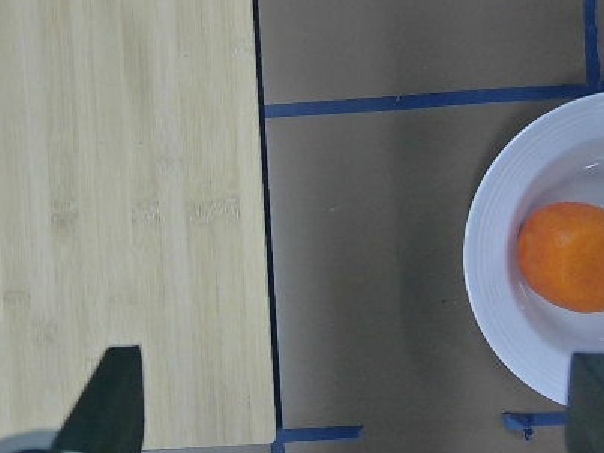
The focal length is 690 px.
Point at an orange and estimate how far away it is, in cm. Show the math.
Location: (579, 254)
Edge pixels: (578, 203), (578, 311)
Size in the image = 311 − 203 = 108 px
True size ≈ 6.9 cm
Distance from the camera = focal length × true size / size in the image = 690 × 6.9 / 108 = 44.1 cm
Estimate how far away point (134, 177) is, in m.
0.50
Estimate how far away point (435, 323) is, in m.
0.51
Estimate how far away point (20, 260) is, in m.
0.50
